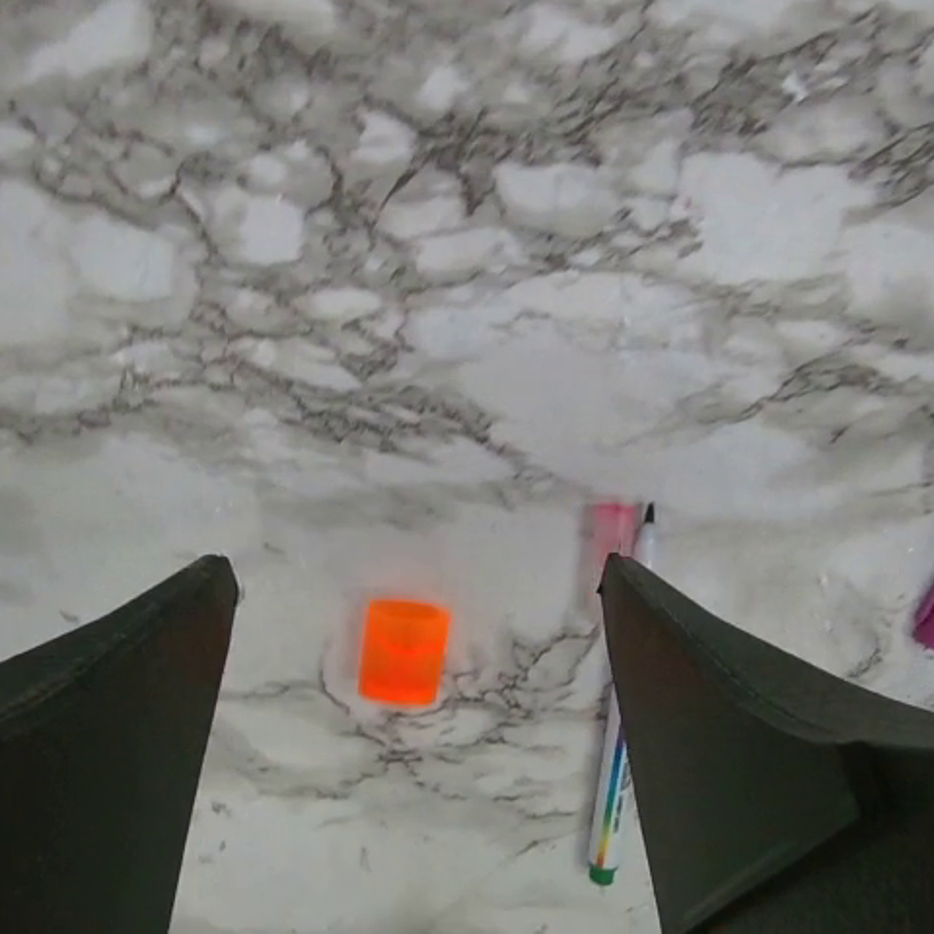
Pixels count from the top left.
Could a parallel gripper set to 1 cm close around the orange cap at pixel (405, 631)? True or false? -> false
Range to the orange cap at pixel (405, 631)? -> roughly 24.7 cm
